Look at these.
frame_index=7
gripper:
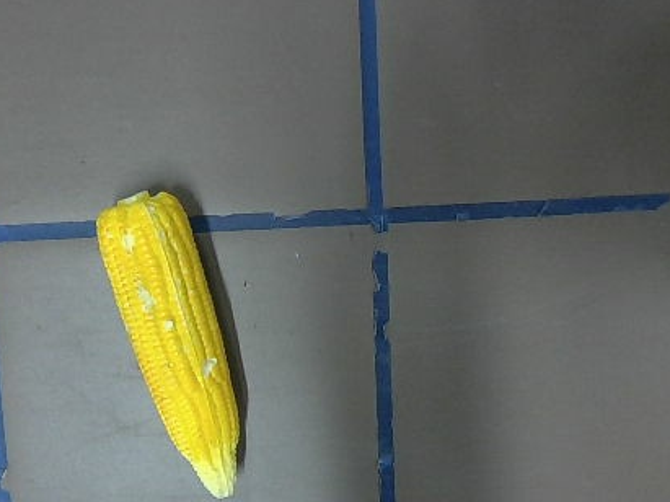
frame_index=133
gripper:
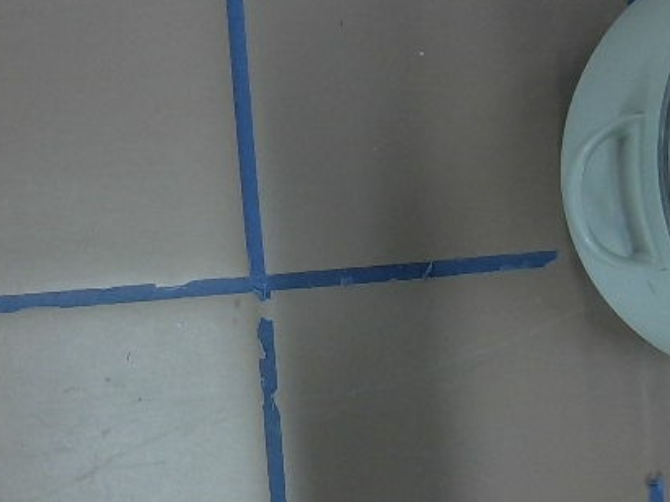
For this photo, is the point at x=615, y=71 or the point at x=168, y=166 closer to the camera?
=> point at x=615, y=71
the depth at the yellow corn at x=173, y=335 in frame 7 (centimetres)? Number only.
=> 41.4
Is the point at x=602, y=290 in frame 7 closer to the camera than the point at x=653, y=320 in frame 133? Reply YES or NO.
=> NO
